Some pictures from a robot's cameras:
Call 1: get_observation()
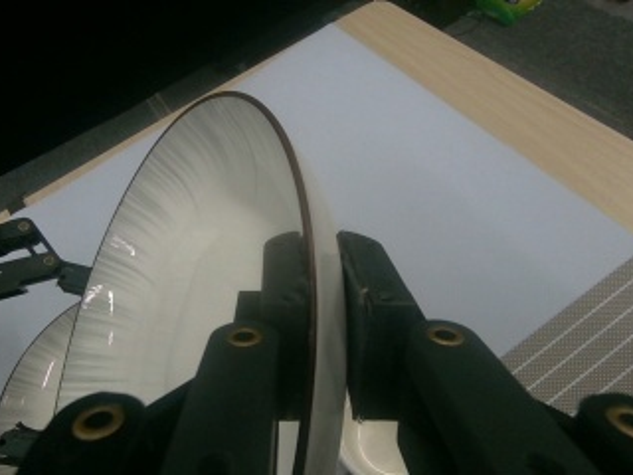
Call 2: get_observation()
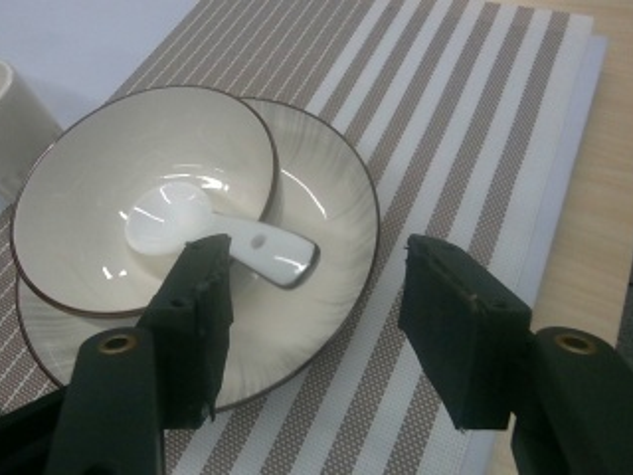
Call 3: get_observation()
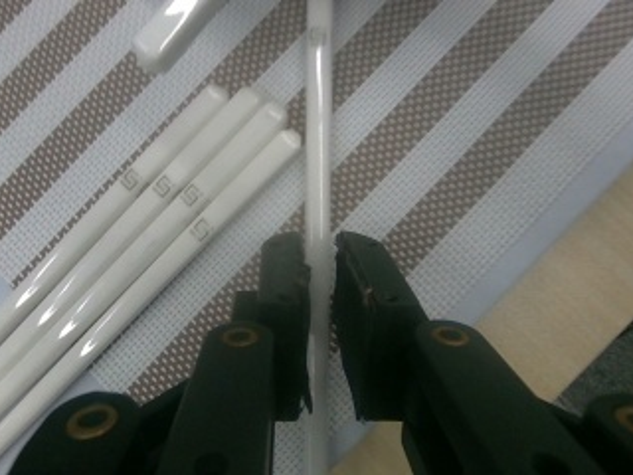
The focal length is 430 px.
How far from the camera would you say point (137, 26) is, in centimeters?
about 12.2 cm
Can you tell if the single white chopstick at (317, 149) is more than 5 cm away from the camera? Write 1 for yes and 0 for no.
1
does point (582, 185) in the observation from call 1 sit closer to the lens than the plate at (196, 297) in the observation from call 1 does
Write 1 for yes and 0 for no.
0
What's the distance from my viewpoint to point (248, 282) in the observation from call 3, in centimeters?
about 11.8 cm
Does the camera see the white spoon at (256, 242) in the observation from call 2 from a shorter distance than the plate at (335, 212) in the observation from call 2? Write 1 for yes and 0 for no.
1
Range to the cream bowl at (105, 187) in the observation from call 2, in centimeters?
about 20.7 cm
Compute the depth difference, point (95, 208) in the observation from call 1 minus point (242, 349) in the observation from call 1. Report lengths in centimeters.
about 36.9 cm
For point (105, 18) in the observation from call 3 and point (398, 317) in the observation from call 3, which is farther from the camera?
point (105, 18) in the observation from call 3
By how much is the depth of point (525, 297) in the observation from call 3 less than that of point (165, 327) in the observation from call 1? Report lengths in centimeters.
6.3 cm
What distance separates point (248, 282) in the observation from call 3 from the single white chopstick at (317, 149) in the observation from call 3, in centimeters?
about 4.1 cm
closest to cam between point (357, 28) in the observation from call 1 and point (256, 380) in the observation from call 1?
point (256, 380) in the observation from call 1
